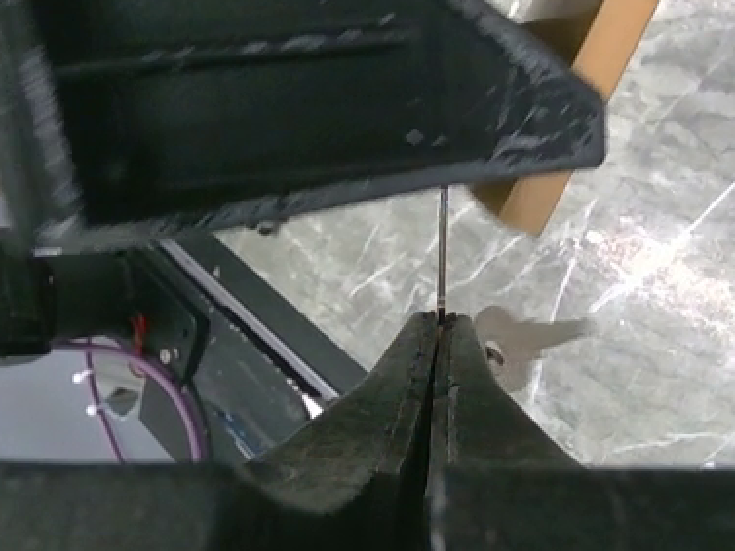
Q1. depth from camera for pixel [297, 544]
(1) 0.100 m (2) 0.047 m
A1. (2)

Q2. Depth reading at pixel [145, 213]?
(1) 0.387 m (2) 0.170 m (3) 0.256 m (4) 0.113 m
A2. (4)

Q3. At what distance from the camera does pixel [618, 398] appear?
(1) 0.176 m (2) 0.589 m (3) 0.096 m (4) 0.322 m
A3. (4)

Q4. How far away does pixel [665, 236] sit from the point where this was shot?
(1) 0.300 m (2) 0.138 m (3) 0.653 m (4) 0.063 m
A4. (1)

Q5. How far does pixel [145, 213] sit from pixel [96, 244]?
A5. 0.008 m.

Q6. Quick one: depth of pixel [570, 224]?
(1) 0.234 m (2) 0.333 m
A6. (2)

